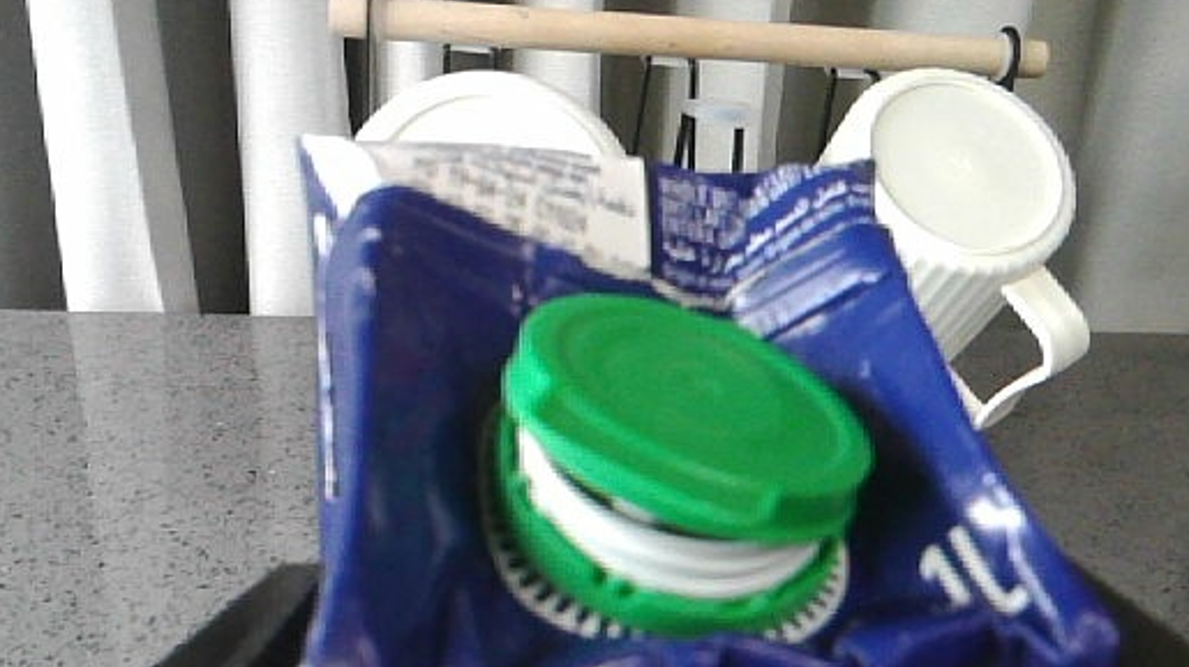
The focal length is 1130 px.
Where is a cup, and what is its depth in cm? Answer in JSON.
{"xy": [977, 192], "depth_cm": 34.6}
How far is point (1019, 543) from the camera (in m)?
0.089
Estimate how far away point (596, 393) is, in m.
0.085
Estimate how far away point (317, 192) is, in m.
0.116
